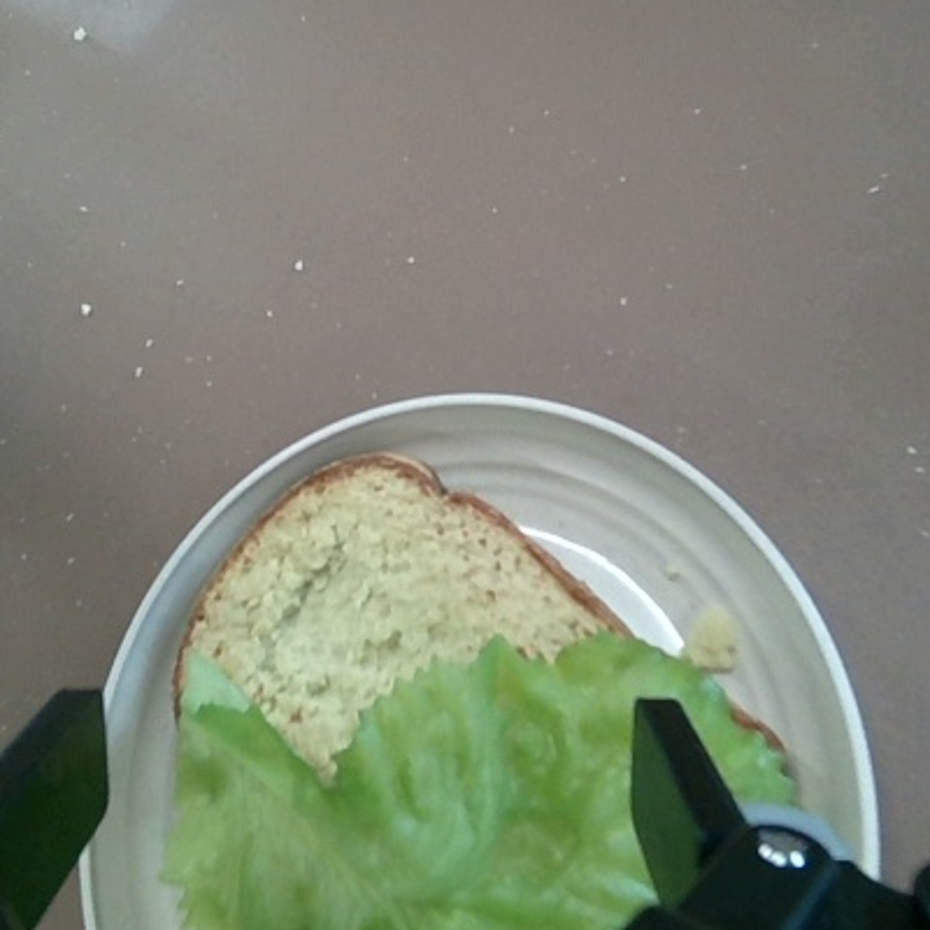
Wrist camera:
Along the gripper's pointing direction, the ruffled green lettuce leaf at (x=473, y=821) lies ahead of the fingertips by 3.3 centimeters.
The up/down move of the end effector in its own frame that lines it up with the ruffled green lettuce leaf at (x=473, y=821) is 4.2 centimeters down.
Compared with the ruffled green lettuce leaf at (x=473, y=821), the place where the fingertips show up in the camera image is higher.
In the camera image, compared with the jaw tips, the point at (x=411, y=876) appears lower.
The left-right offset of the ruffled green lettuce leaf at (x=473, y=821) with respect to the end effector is 1.9 centimeters to the right.
